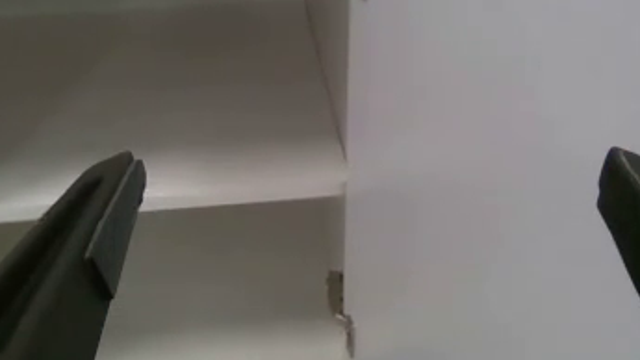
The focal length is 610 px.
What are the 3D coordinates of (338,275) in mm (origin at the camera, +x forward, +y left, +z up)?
(718, -21, -115)

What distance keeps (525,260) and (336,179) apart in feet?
1.04

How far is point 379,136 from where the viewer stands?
1.548 feet

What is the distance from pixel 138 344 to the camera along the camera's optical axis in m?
0.77

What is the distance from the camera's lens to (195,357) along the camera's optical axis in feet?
2.48

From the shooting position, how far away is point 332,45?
2.087 ft

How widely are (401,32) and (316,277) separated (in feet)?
1.64

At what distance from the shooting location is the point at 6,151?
63.7 cm

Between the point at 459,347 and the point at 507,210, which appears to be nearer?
the point at 507,210

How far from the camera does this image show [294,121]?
66.7 cm

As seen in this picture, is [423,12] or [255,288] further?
[255,288]

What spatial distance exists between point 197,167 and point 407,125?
0.27m

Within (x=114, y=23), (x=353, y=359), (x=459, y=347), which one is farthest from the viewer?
(x=114, y=23)

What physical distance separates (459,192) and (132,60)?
57.3 centimetres

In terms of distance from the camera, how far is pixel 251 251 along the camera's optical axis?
2.813 feet

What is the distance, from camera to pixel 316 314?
78.9cm

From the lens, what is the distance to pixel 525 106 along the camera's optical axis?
268 millimetres

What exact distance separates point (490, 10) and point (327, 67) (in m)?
0.42

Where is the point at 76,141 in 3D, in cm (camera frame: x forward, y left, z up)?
(64.5, 26.1, 4.0)

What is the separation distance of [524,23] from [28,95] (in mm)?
642

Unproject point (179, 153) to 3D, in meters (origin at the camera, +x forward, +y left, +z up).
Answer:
(0.625, 0.147, 0.027)

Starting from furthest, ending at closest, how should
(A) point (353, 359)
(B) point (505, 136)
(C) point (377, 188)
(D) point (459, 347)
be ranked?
(A) point (353, 359), (C) point (377, 188), (D) point (459, 347), (B) point (505, 136)

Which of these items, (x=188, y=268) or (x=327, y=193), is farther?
(x=188, y=268)
